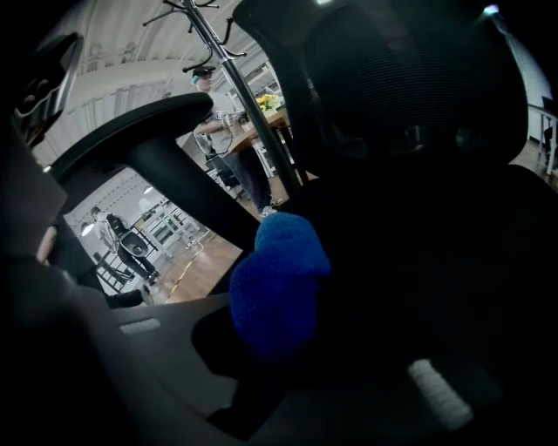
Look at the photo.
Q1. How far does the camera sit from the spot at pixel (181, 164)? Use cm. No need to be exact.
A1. Maybe 12 cm.

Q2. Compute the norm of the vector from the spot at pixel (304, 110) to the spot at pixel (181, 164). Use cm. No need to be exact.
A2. It's about 20 cm.

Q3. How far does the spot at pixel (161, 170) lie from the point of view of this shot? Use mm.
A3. Maybe 109 mm.

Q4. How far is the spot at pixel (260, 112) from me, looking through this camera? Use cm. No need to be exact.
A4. It's roughly 33 cm from the lens.

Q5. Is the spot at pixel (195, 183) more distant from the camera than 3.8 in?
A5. yep

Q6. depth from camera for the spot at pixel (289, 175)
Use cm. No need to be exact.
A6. Close to 45 cm.

